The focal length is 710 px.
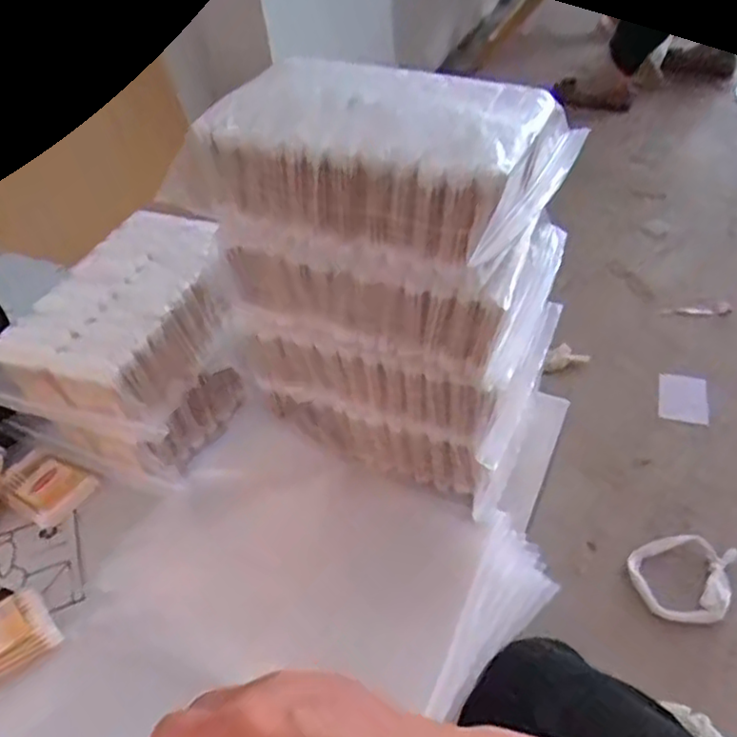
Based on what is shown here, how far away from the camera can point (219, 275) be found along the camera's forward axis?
514 mm

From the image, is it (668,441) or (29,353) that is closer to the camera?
(29,353)

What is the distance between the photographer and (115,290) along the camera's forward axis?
1.859 feet

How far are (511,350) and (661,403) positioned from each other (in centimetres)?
99.7

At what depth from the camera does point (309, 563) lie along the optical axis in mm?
550

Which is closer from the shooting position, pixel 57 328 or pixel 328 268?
pixel 328 268

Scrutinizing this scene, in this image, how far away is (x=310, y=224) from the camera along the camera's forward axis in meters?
0.452

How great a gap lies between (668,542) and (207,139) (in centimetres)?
90.7

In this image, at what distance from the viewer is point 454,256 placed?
42.2 cm

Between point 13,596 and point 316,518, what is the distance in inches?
9.24

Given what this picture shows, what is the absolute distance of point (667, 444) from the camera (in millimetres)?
1232

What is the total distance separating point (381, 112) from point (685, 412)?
1.139 meters

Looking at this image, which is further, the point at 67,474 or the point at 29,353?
the point at 67,474

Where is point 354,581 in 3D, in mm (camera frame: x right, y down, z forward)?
(-11, 163, 541)

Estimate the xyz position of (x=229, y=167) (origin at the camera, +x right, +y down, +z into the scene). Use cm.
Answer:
(-8.8, -12.8, 44.7)

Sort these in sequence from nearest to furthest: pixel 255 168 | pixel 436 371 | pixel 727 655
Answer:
pixel 255 168 < pixel 436 371 < pixel 727 655

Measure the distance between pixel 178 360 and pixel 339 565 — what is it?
0.687ft

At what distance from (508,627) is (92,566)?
12.86 inches

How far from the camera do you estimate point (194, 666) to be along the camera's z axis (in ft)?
1.730

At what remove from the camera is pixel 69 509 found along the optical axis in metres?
0.604

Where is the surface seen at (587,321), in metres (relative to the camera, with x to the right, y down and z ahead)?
(0.445, -0.096, 1.432)

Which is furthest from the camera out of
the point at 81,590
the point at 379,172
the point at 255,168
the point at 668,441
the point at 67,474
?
the point at 668,441

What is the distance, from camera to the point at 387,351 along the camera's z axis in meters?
0.503
